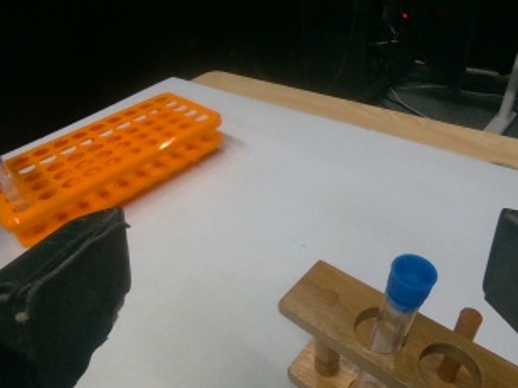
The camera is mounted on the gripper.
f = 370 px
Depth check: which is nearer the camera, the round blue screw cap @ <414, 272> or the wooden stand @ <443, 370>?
The round blue screw cap
